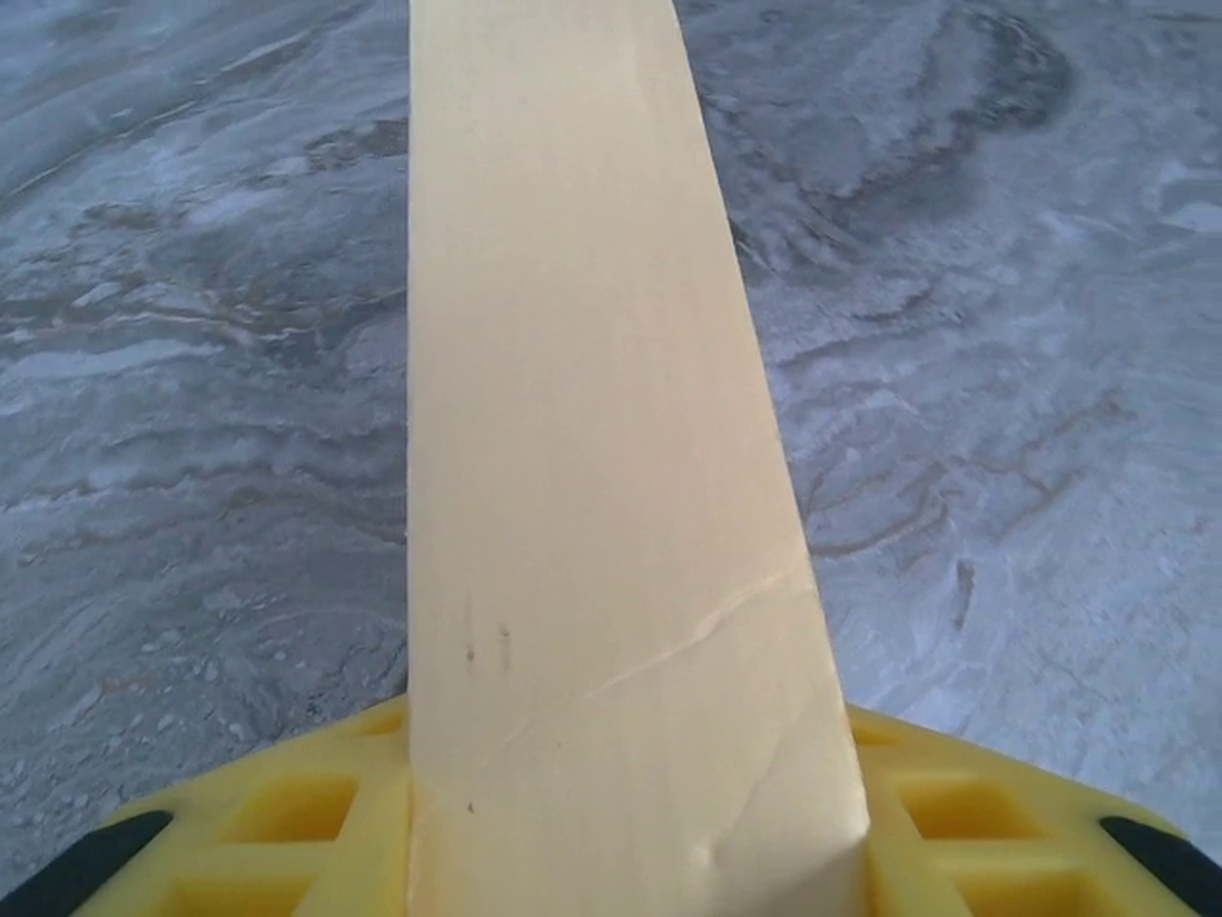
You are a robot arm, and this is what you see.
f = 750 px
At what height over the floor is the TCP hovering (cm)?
Around 11.4 centimetres

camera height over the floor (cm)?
Around 21.1 centimetres

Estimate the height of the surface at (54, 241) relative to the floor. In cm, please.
Around 0.0 centimetres

